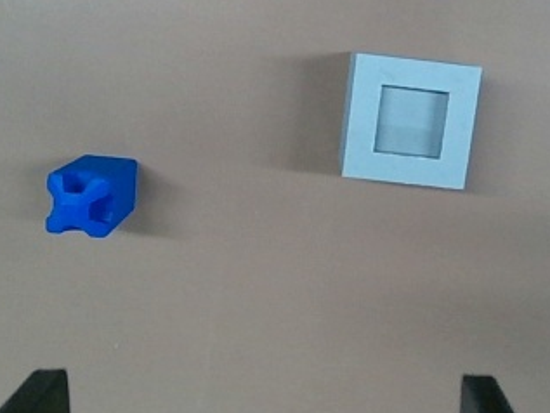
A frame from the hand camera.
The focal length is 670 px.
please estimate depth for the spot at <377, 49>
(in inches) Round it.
21 inches.
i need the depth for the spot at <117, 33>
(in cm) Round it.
54 centimetres.
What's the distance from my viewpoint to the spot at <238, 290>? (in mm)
596 millimetres.
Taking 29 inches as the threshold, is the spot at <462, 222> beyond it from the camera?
No.
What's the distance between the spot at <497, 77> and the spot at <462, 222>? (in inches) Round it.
5 inches.
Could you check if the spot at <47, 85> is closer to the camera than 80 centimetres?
Yes.
